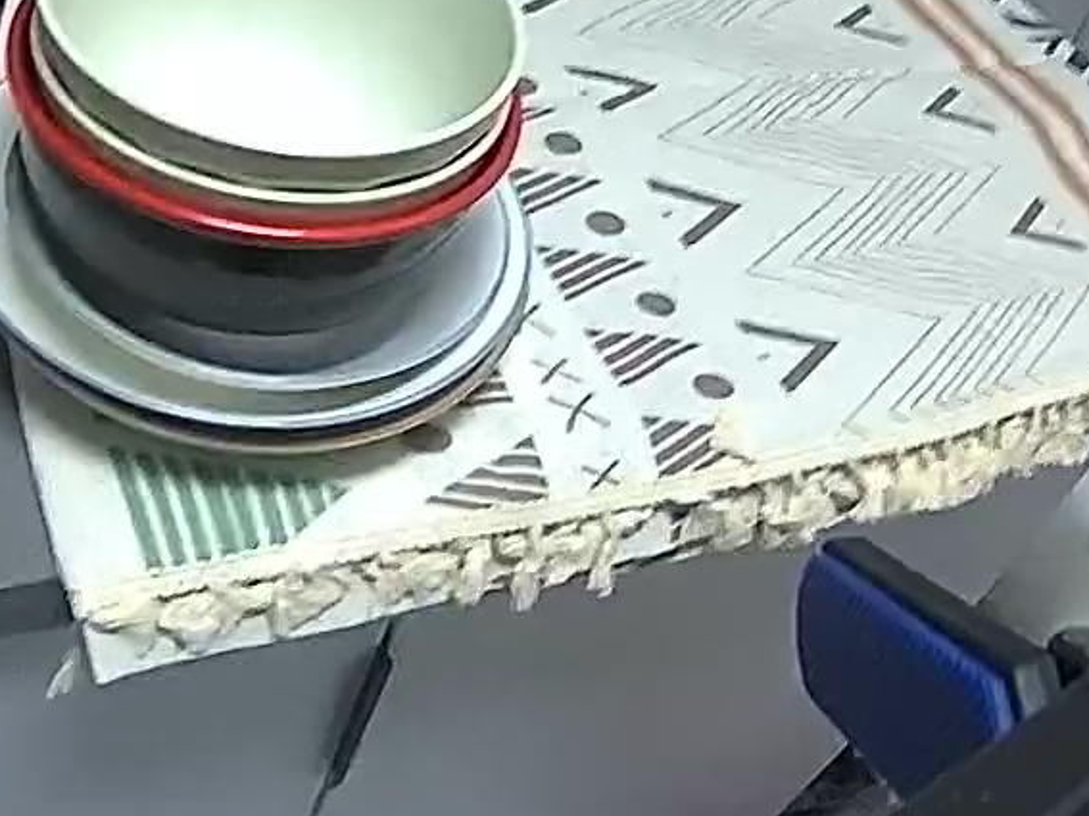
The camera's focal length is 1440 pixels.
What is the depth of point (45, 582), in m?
0.43
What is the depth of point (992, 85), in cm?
75.3
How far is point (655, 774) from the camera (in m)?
0.84
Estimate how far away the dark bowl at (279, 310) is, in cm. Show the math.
True size ≈ 12.3 cm
Opposite edges: (36, 231), (410, 308)
Apparent size = √((410 - 36)² + (308 - 231)²) = 382 px
Depth = focal length × true size / apparent size = 1440 × 12.3 / 382 = 46.4 cm
